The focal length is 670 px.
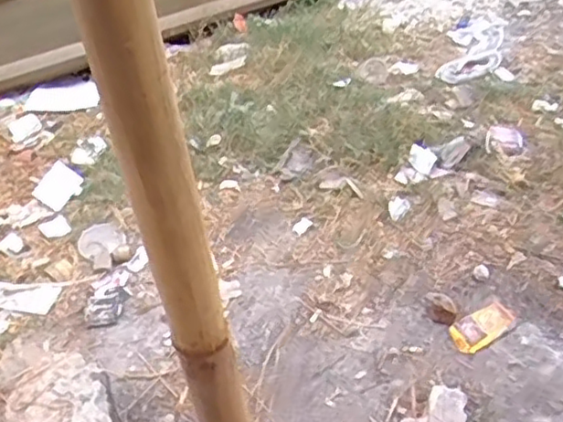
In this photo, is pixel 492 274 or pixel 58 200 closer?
pixel 492 274

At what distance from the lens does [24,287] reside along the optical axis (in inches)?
50.02

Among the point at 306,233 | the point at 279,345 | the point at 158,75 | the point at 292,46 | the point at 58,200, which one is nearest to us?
the point at 158,75

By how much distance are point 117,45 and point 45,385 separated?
76.9 centimetres

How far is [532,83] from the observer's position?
1591 mm

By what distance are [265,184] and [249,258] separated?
0.226 meters

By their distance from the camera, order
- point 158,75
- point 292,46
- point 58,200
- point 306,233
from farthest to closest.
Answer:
point 292,46
point 58,200
point 306,233
point 158,75

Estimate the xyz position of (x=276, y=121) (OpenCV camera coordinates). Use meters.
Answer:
(-0.012, -0.215, 1.602)

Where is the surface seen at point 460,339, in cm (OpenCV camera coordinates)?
(28.6, 20.6, 106.7)

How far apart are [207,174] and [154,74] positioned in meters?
1.134

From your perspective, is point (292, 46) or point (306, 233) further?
point (292, 46)

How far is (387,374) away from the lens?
3.424 ft

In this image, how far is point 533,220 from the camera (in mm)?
1265

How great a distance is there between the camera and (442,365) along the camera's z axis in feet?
3.399

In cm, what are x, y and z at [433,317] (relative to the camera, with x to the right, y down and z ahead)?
(25.4, 17.7, 111.0)

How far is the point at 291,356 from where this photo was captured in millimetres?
1098

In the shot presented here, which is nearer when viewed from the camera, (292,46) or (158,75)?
(158,75)

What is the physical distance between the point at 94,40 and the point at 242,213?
3.468 feet

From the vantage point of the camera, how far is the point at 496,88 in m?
1.583

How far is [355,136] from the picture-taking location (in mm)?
1485

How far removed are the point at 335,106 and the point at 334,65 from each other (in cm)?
19.8

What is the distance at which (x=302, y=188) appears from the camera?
4.664ft

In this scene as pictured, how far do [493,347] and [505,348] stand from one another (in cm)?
1.7
